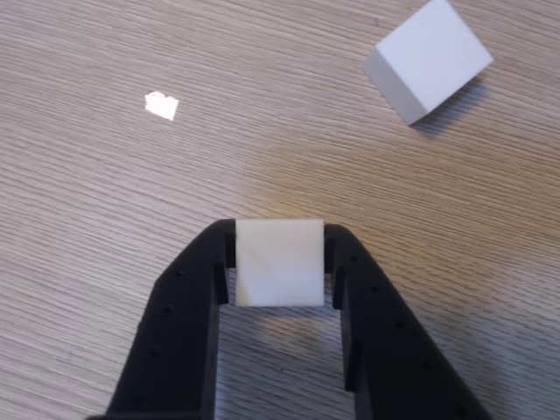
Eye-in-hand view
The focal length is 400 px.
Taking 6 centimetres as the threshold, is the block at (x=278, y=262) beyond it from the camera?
yes
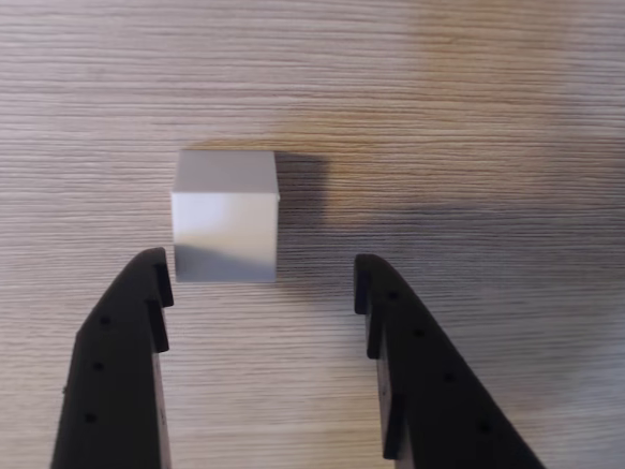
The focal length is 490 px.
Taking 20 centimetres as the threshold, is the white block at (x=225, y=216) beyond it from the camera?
no
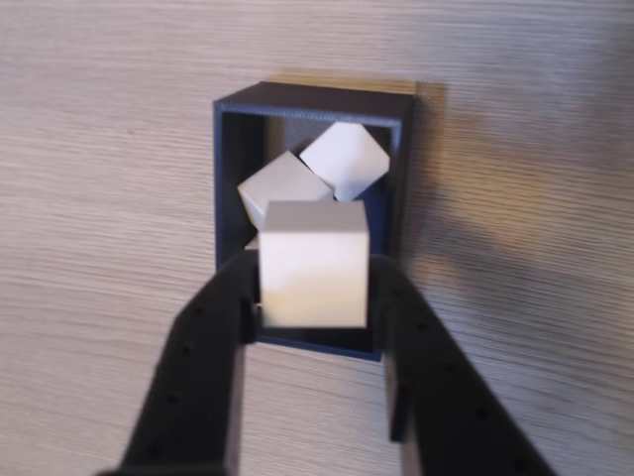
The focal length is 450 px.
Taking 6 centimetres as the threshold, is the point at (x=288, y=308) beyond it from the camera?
yes
